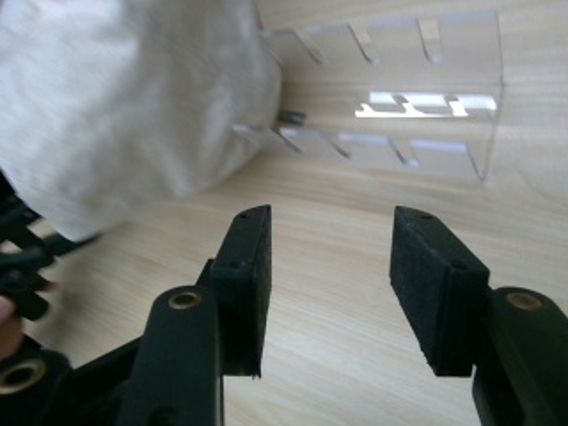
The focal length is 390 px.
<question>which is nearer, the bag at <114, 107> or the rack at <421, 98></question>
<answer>bag</answer>
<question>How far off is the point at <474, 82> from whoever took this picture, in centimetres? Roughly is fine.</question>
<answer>24</answer>
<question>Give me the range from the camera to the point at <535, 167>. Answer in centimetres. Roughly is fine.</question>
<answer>22</answer>
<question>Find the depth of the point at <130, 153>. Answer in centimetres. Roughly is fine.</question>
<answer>24</answer>
